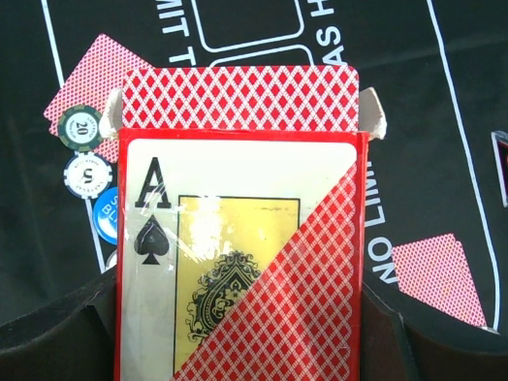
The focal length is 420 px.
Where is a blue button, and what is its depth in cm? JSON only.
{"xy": [105, 213], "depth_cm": 35.2}
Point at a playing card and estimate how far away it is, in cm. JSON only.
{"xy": [227, 204], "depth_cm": 10.9}
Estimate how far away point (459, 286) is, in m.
0.382
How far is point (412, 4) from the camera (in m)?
0.392
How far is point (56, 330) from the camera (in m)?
0.081
